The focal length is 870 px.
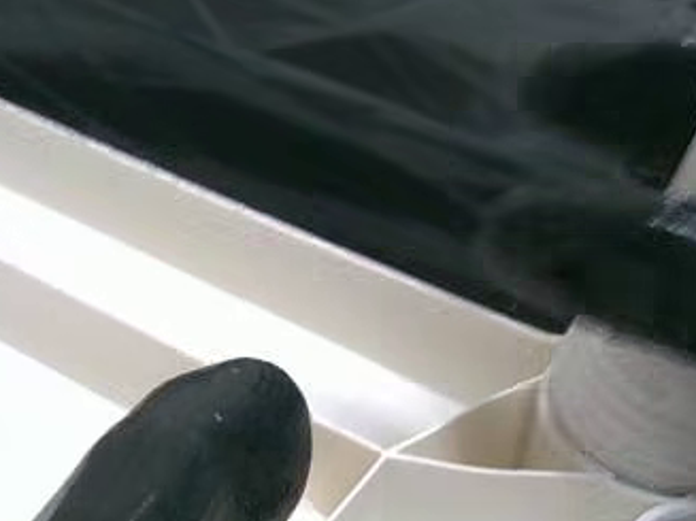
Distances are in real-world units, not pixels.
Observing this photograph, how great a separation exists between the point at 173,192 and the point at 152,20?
0.203m

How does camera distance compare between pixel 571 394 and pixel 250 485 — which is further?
pixel 571 394

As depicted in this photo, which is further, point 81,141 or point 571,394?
point 81,141

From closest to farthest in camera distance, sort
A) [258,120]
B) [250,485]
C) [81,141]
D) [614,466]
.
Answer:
[250,485]
[614,466]
[81,141]
[258,120]

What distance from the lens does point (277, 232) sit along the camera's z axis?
0.866ft

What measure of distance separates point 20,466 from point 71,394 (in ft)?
0.076

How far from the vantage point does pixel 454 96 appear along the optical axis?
0.405 m

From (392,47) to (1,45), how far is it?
0.178 meters

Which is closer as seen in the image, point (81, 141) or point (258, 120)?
point (81, 141)

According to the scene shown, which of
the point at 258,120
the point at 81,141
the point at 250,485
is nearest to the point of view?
the point at 250,485

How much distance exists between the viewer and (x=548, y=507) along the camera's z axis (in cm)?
19.1

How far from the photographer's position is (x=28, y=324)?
0.245m

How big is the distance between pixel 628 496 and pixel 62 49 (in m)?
0.329

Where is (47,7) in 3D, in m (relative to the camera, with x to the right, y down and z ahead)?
(-0.140, -0.118, 0.440)

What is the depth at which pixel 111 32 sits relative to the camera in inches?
16.77

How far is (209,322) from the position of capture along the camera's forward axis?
27.3cm

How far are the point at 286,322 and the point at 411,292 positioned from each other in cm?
4.9

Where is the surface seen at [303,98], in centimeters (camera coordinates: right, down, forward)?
(-1.8, -6.9, 38.5)

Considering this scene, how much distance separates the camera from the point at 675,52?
0.174 metres

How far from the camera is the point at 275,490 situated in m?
0.089

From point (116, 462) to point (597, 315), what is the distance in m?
0.090

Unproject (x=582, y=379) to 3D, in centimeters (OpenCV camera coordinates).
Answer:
(5.2, 2.7, 18.7)

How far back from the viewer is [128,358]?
228mm
